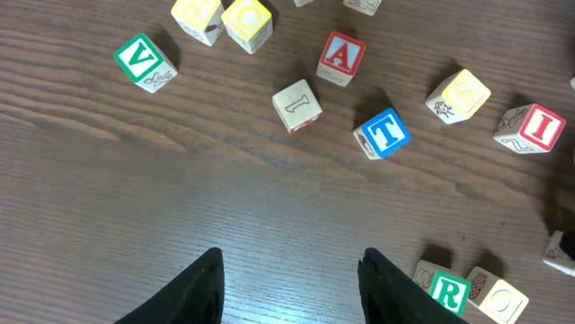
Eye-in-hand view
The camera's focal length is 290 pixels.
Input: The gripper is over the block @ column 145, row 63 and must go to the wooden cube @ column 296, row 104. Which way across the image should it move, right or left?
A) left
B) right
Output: B)
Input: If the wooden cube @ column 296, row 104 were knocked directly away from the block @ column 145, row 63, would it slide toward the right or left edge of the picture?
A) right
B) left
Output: A)
